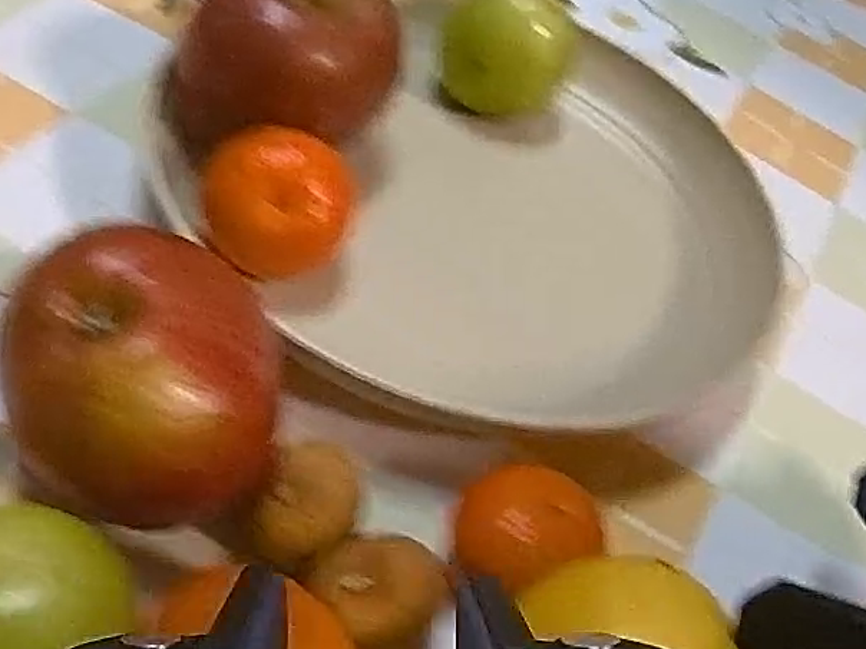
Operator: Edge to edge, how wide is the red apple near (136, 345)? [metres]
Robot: Just about 0.055 m.
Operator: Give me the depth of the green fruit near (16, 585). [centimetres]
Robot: It's roughly 17.7 cm from the lens.
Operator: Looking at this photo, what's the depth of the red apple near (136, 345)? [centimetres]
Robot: The depth is 19.5 cm.
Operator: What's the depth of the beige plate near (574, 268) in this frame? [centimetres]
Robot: Estimated at 31.9 cm.
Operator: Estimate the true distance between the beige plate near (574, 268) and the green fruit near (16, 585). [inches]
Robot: It comes to 7.8 in.
